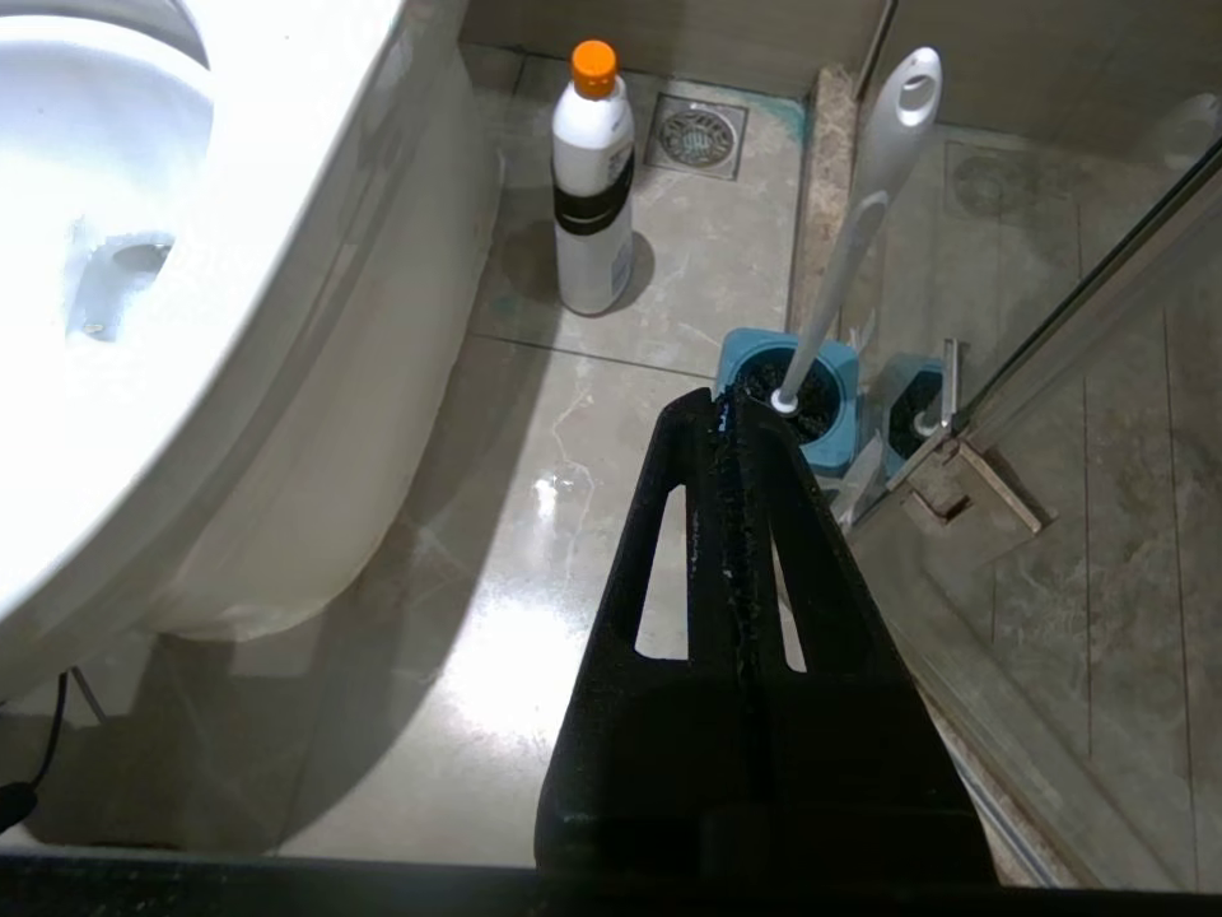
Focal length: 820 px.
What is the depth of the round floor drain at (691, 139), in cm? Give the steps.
Physical span ~ 7.8 cm
Opposite edges: (662, 145), (733, 131)
Apparent span = sqrt((733 - 662)**2 + (145 - 131)**2) = 72 px
Distance = focal length * physical span / apparent span = 820 * 7.8 / 72 = 88.8 cm
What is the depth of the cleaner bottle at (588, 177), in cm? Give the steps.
Physical span ~ 6.0 cm
Opposite edges: (554, 177), (632, 177)
Apparent span = 632 - 554 = 78 px
Distance = focal length * physical span / apparent span = 820 * 6.0 / 78 = 63.1 cm
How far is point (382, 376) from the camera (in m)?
0.625
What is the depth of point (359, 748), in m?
0.627
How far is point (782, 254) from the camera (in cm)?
81.2
